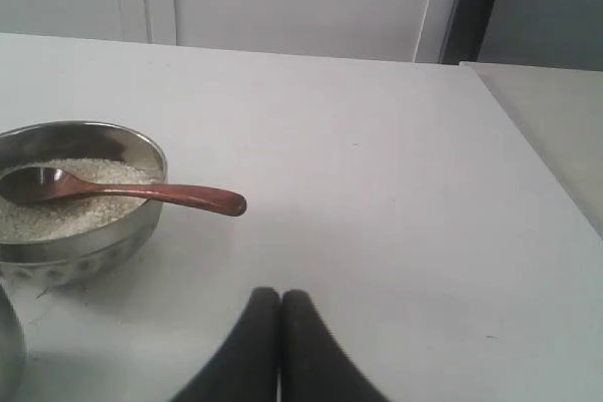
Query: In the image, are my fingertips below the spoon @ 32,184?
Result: Yes.
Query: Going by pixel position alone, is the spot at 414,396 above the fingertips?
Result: No.
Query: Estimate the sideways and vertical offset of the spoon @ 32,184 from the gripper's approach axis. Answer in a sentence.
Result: To line the gripper up with the spoon @ 32,184 in its own frame, it should move 165 mm to the left and 40 mm down.
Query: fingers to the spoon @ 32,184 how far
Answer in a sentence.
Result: From the fingertips, the distance to the spoon @ 32,184 comes to 276 mm.
